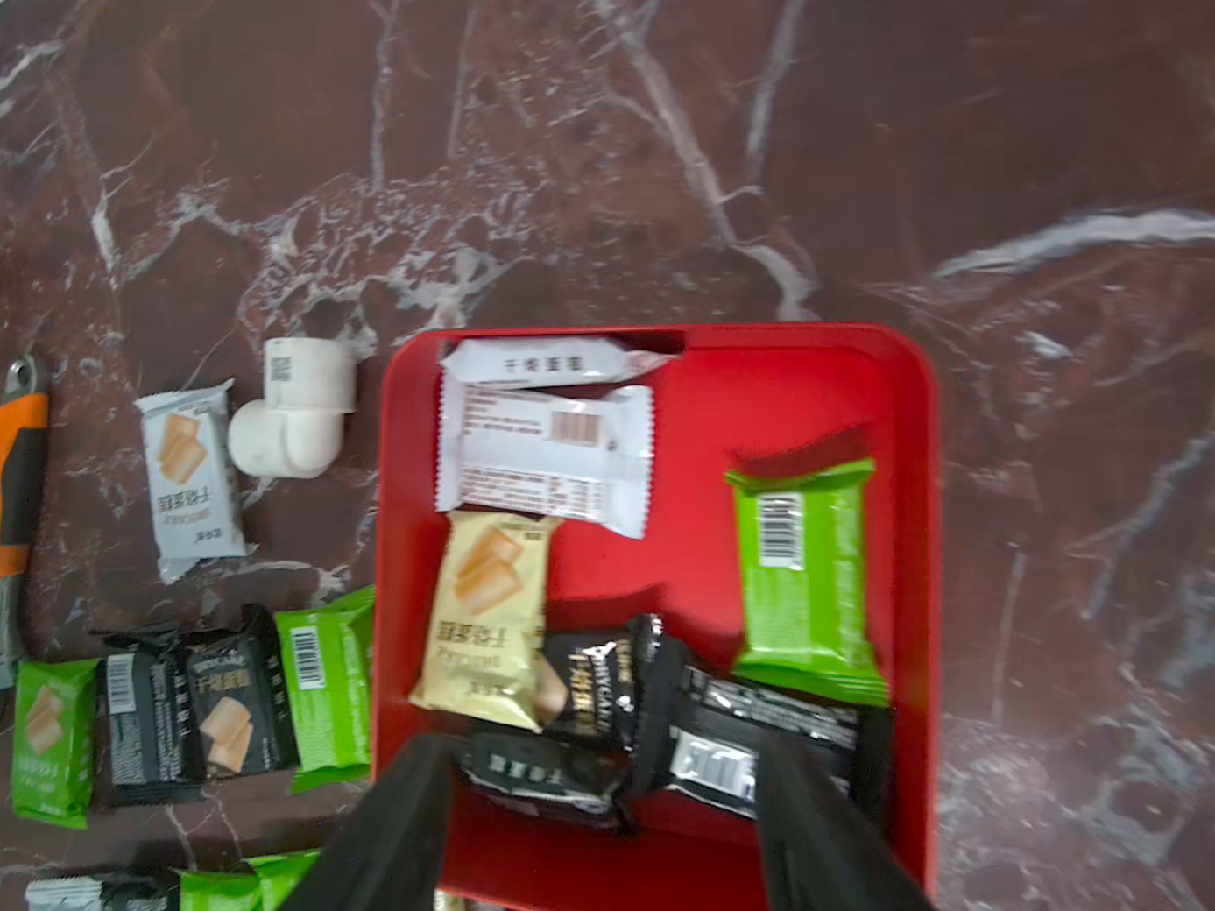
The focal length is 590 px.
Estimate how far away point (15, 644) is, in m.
0.327
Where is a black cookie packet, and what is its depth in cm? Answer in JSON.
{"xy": [533, 773], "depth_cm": 21.9}
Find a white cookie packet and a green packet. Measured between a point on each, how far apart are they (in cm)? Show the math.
White cookie packet: pixel (183, 420), depth ~ 29.3 cm
Green packet: pixel (801, 514), depth ~ 21.8 cm
Difference across the image ~ 28.3 cm
Depth difference = 29.3 - 21.8 = 7.5 cm
Distance = sqrt(difference across the image**2 + depth difference**2) = sqrt(28.3**2 + 7.5**2) = 29.3 cm
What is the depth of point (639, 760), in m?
0.223
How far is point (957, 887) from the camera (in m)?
0.218
